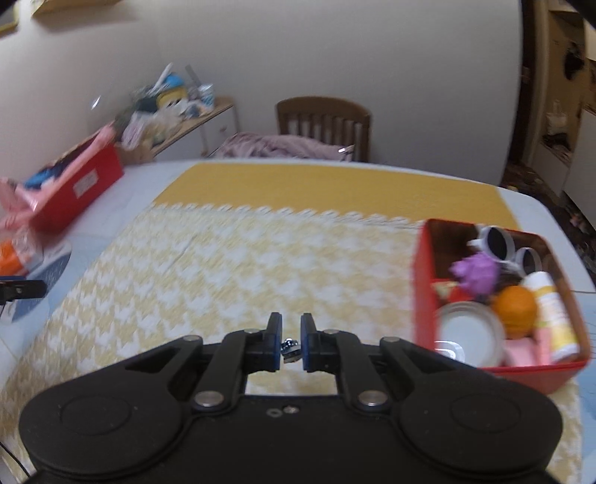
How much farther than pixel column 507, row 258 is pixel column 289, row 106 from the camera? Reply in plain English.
Pixel column 289, row 106 sits 81.6 cm further back.

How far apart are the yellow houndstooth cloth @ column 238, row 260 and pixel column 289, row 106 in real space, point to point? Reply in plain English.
Around 95.4 cm.

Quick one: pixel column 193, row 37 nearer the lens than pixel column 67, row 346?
no

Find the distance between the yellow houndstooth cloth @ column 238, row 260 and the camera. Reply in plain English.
35.6 cm or so.

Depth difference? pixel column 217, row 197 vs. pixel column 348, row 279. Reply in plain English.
It's 17.1 cm farther away.

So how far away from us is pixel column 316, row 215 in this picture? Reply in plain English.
It's 41.4 cm away.

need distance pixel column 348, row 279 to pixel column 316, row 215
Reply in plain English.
I get 13.5 cm.

